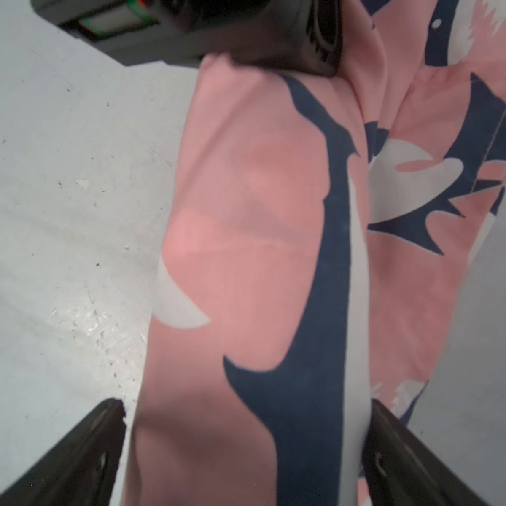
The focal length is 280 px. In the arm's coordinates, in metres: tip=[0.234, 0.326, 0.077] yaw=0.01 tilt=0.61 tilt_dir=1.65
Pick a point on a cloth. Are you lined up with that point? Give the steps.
Cloth: at (278, 241)
Spot straight below the gripper: (250, 369)
Error right in the picture ≈ 0.011 m
Error up in the picture ≈ 0.051 m
Picture right, in the arm's axes = (cos(yaw), sin(yaw)) = (cos(0.01), sin(0.01)) = (1.000, 0.010)
Picture up, in the arm's axes = (-sin(yaw), cos(yaw)) = (-0.010, 1.000)
Move = error right × picture right + error up × picture up = 0.011 × (1.000, 0.010) + 0.051 × (-0.010, 1.000) = (0.010, 0.051) m
Goal = tip + move = (0.234, 0.326) + (0.010, 0.051) = (0.244, 0.377) m
Length of the move = √(0.010² + 0.051²) = 0.052 m
Lined up (within 0.02 m)? 0.052 ≥ 0.02, so no
